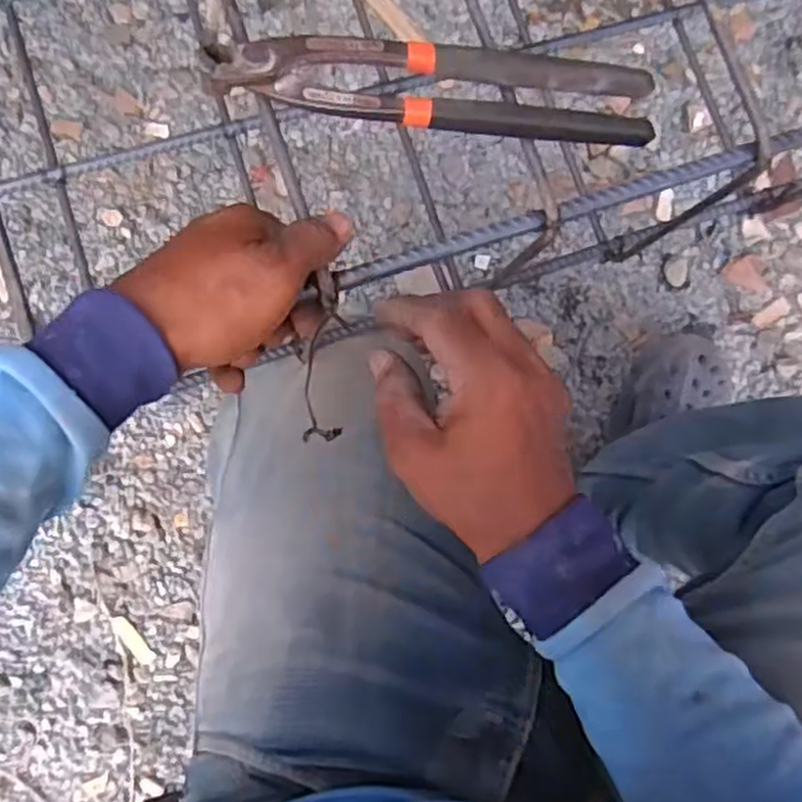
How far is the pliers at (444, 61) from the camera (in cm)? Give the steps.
Edges: (202, 53), (648, 95)
True size across the view: about 21.8 cm
Apparent size = sqrt((648 - 202)^2 + (95 - 53)^2) = 448 px
Focal length: about 750 px
Distance from the camera = focal length * true size / apparent size = 750 * 21.8 / 448 = 36.5 cm
